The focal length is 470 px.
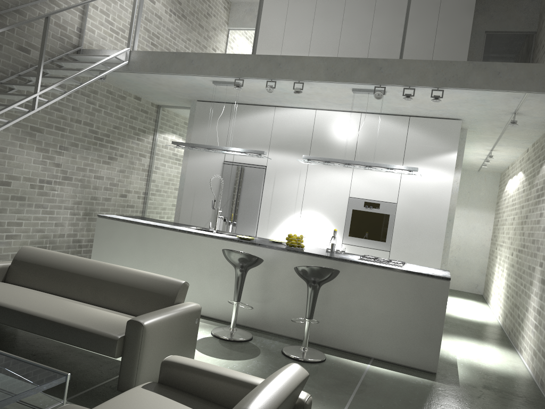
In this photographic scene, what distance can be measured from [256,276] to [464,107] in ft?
11.0

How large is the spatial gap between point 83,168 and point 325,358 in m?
4.88

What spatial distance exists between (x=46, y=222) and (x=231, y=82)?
3.35m

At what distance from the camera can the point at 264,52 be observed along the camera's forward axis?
991 cm

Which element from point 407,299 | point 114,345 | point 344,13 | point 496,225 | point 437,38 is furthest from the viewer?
point 496,225

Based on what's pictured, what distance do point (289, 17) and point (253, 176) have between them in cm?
414

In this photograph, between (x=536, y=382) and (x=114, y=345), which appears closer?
(x=114, y=345)

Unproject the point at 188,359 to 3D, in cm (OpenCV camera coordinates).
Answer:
(-46, 85, 260)

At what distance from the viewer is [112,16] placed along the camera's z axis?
7.52 metres

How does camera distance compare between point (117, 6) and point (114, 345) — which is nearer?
point (114, 345)

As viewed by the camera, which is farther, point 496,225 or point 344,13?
point 496,225

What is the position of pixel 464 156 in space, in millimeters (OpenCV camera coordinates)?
(3961, -992, 9716)

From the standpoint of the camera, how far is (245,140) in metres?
7.63

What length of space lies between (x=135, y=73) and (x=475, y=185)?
342 inches

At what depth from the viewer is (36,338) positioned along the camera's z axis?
4.08 m

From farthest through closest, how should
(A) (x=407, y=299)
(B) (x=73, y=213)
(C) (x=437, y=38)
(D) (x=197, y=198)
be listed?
(C) (x=437, y=38) → (D) (x=197, y=198) → (B) (x=73, y=213) → (A) (x=407, y=299)

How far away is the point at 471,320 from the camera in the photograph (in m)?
7.92

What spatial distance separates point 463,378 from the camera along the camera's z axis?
4.74 metres

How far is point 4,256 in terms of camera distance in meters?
6.26

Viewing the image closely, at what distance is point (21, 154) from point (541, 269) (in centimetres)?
671

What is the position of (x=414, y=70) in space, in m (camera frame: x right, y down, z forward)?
(1.60, -1.52, 5.32)

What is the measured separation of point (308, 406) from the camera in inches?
91.5

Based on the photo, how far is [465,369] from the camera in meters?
5.07
